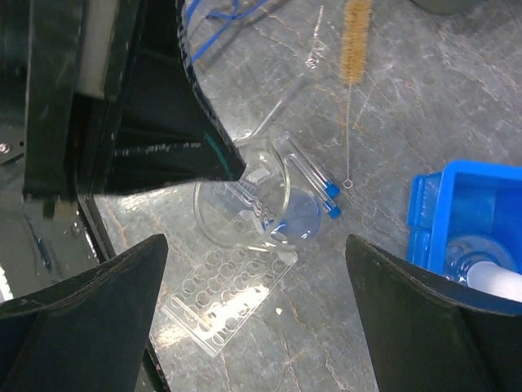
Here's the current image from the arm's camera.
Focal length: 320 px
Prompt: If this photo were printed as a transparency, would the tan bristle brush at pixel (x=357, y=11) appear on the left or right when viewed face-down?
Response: Left

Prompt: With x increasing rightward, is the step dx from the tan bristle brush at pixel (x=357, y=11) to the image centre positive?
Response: No

